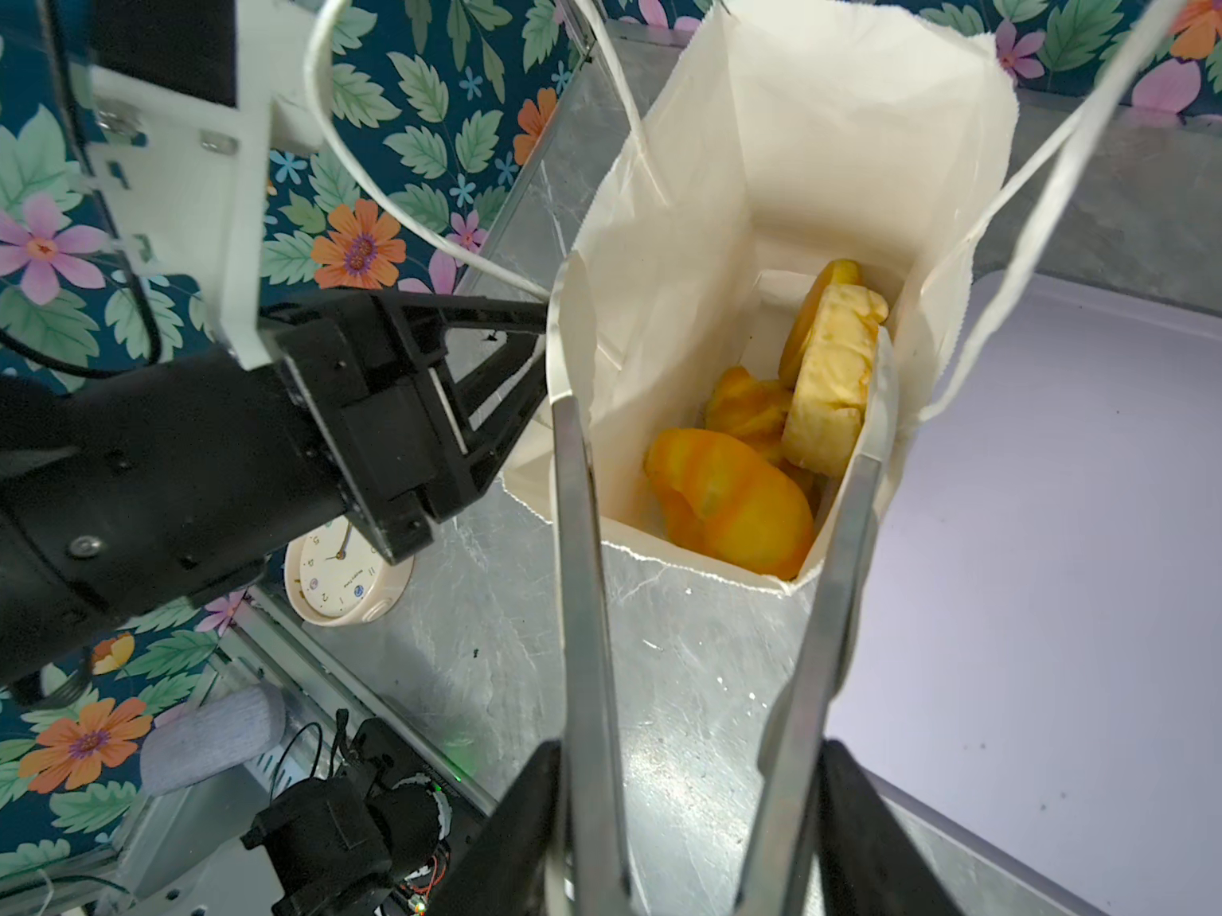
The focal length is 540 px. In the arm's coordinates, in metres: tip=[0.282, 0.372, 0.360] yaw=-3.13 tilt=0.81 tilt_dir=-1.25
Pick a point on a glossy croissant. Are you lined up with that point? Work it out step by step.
Glossy croissant: pixel (732, 496)
Spot straight below the gripper: (681, 767)
Error right in the picture ≈ -0.026 m (measured parallel to the ground, though from here the point appears right of the landing spot)
Error up in the picture ≈ 0.086 m
Picture right, in the arm's axes = (cos(yaw), sin(yaw)) = (cos(-3.13), sin(-3.13)) = (-1.000, -0.012)
Picture up, in the arm's axes = (-sin(yaw), cos(yaw)) = (0.012, -1.000)
Move = error right · picture right + error up · picture up = -0.026 · (-1.000, -0.012) + 0.086 · (0.012, -1.000) = (0.027, -0.086) m
Target = tip + move = (0.282, 0.372) + (0.027, -0.086) = (0.309, 0.286) m
Distance to move = √(0.027² + (-0.086)²) = 0.090 m
Lined up (within 0.02 m)? 0.090 ≥ 0.02, so no
